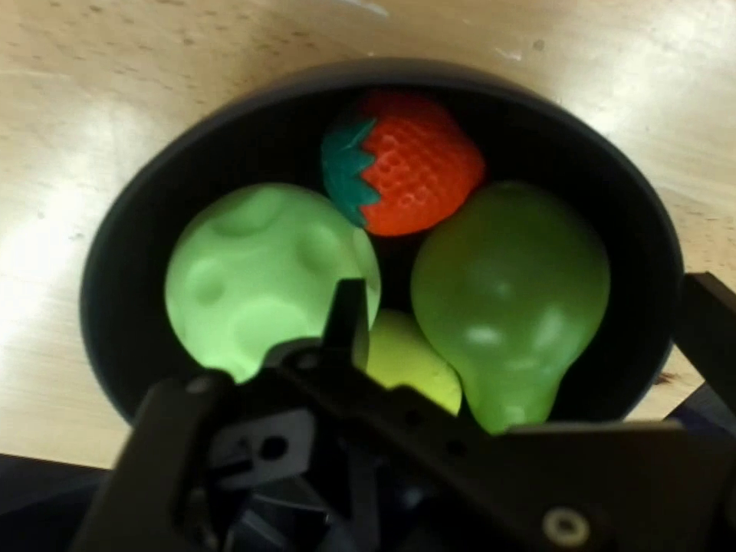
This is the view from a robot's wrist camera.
For it to be horizontally centred in the picture, the green pear would have to travel to the left.
To place the green pear at the pale green dimpled toy near 259,261, the robot would have to move it horizontally to the left in the image.
In the image, the pale green dimpled toy near 259,261 is, relative to the strawberry near 416,165, on the left.
